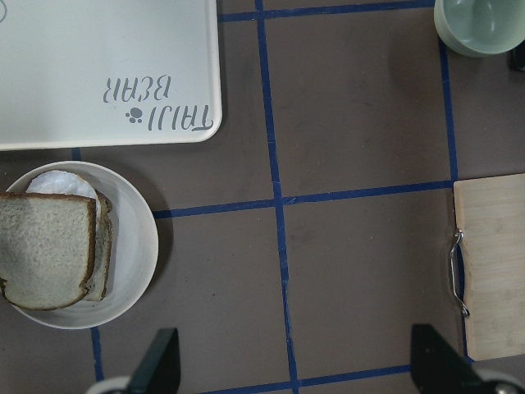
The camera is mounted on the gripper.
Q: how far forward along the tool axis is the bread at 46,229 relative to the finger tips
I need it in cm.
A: Something like 27.1 cm.
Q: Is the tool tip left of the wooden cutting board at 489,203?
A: Yes.
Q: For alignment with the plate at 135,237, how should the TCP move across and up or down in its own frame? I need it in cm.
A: You'd move 17.3 cm to the left and 2.8 cm down.
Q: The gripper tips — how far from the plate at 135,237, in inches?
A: 14.1 in, roughly.
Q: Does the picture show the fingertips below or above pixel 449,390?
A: The fingertips appear above pixel 449,390 in the picture.
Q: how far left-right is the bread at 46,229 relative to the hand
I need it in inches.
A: I'd say 10.2 in to the left.
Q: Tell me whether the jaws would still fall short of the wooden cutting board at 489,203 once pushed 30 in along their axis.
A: No.
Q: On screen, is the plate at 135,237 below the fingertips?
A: No.
